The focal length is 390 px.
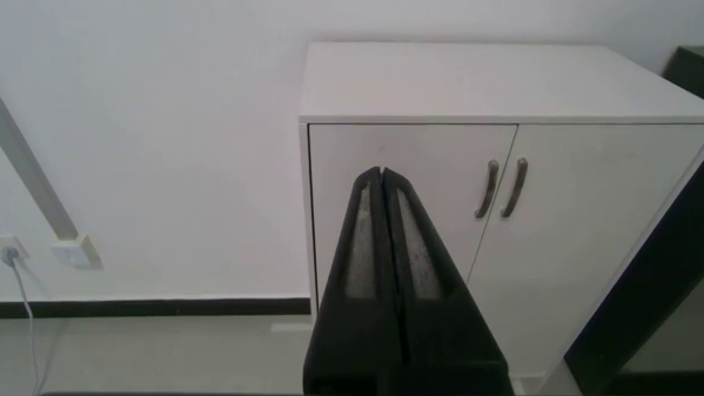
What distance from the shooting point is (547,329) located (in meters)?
0.689

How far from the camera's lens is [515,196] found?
1.568 ft

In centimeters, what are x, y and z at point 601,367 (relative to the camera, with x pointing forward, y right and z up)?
(81.9, 53.0, -36.0)

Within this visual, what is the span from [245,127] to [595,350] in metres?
0.865

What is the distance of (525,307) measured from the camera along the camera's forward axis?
639 millimetres

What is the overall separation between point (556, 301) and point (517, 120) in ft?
1.210

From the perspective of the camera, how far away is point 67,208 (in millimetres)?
785

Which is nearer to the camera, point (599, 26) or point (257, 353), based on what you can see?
point (599, 26)

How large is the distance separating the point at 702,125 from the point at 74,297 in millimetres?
1257

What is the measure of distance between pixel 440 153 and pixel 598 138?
18.2 cm

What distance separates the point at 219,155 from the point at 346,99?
1.276 ft

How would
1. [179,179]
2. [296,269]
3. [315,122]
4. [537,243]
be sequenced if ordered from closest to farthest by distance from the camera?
[315,122] → [537,243] → [179,179] → [296,269]

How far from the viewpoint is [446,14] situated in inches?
23.44

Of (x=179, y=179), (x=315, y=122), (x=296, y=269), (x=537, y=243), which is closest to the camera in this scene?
(x=315, y=122)

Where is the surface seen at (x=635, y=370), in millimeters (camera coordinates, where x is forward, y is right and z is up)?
(781, 574, -350)

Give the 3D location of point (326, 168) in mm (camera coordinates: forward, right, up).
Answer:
(433, -29, 33)

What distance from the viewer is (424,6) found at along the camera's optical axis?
586 mm

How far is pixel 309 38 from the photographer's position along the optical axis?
60.4 cm

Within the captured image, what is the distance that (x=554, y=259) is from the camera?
565 mm

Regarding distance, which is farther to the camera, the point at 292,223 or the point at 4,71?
the point at 292,223

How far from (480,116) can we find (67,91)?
2.145 ft

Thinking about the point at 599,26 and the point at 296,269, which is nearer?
the point at 599,26

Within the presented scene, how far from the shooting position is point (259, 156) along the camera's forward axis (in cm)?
73.1
